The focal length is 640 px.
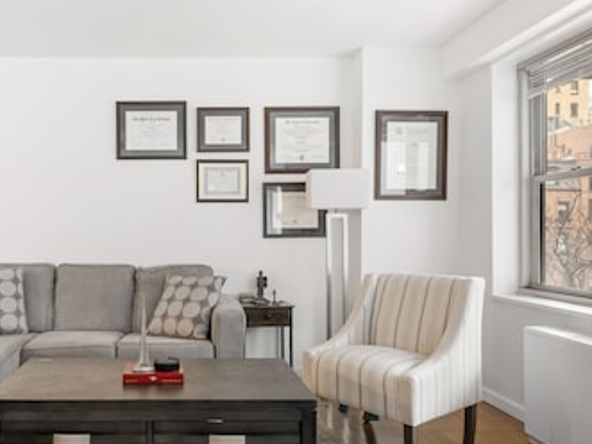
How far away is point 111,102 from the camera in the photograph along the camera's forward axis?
4698 mm

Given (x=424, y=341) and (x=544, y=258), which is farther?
(x=544, y=258)

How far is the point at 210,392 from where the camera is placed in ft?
7.86

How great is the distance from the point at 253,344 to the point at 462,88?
7.92 ft

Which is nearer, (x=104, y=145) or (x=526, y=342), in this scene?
(x=526, y=342)

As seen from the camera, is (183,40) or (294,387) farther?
(183,40)

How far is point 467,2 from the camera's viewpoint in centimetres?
399

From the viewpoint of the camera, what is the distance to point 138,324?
4.21 metres

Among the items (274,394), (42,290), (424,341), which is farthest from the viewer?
(42,290)

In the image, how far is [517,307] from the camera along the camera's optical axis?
4.17m

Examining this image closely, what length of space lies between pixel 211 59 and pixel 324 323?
7.09ft

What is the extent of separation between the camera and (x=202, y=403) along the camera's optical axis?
7.52ft

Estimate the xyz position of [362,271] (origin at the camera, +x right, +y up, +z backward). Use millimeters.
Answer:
(464, -361, -4753)

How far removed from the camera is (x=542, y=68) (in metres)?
4.26

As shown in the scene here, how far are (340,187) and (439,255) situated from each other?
3.61ft

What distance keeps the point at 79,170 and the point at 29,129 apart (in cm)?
49

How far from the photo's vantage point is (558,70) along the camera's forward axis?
409 centimetres

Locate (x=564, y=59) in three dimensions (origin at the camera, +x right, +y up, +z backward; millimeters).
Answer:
(1522, 930, -4017)

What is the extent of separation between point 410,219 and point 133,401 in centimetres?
303

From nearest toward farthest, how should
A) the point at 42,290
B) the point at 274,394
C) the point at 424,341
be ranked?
the point at 274,394 < the point at 424,341 < the point at 42,290

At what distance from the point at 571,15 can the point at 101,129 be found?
3.08m

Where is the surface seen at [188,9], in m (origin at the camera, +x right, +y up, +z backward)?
(-0.65, 1.27, -3.81)

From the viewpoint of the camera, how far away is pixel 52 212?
4.59 meters
